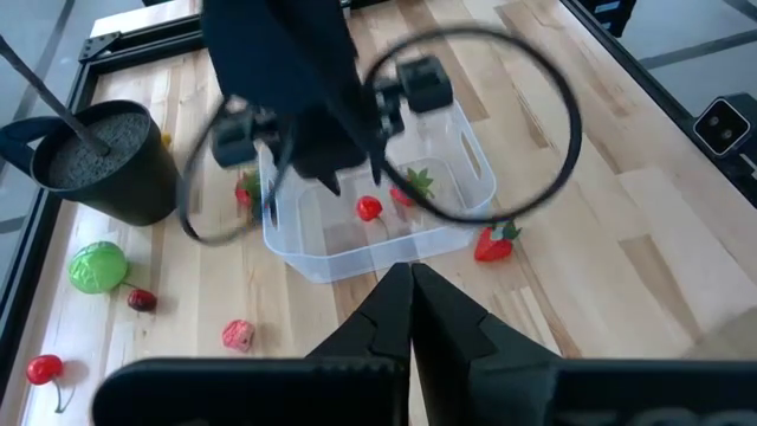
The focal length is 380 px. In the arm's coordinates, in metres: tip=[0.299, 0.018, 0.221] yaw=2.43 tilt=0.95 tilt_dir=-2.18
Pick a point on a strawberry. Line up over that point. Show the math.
Strawberry: pixel (498, 236)
Spot straight below the gripper: (438, 404)
Gap right in the image ≈ 0.066 m
Gap up in the image ≈ 0.138 m
Image right, in the arm's axes = (cos(yaw), sin(yaw)) = (cos(2.43), sin(2.43)) = (-0.757, 0.653)
Image up, in the arm's axes = (-sin(yaw), cos(yaw)) = (-0.653, -0.757)
Move = gap right · image right + gap up · image up = 0.066 · (-0.757, 0.653) + 0.138 · (-0.653, -0.757) = (-0.140, -0.061) m
Target = tip + move = (0.299, 0.018) + (-0.140, -0.061) = (0.159, -0.043) m
Length of the move = √((-0.140)² + (-0.061)²) = 0.153 m
Lined up to begin with (within 0.02 m)? 0.153 ≥ 0.02, so no
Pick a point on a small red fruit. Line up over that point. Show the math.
Small red fruit: pixel (369, 208)
Spot straight below the gripper: (438, 404)
Gap right in the image ≈ -0.054 m
Gap up in the image ≈ 0.181 m
Image right, in the arm's axes = (cos(yaw), sin(yaw)) = (cos(2.43), sin(2.43)) = (-0.757, 0.653)
Image up, in the arm's axes = (-sin(yaw), cos(yaw)) = (-0.653, -0.757)
Move = gap right · image right + gap up · image up = -0.054 · (-0.757, 0.653) + 0.181 · (-0.653, -0.757) = (-0.077, -0.172) m
Target = tip + move = (0.299, 0.018) + (-0.077, -0.172) = (0.222, -0.154) m
Length of the move = √((-0.077)² + (-0.172)²) = 0.188 m
Lined up to begin with (within 0.02 m)? 0.188 ≥ 0.02, so no
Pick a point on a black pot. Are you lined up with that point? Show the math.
Black pot: pixel (133, 194)
Spot straight below the gripper: (438, 404)
Gap right in the image ≈ -0.285 m
Gap up in the image ≈ 0.187 m
Image right, in the arm's axes = (cos(yaw), sin(yaw)) = (cos(2.43), sin(2.43)) = (-0.757, 0.653)
Image up, in the arm's axes = (-sin(yaw), cos(yaw)) = (-0.653, -0.757)
Move = gap right · image right + gap up · image up = -0.285 · (-0.757, 0.653) + 0.187 · (-0.653, -0.757) = (0.094, -0.328) m
Target = tip + move = (0.299, 0.018) + (0.094, -0.328) = (0.393, -0.310) m
Length of the move = √(0.094² + (-0.328)²) = 0.341 m
Lined up (within 0.02 m)? 0.341 ≥ 0.02, so no
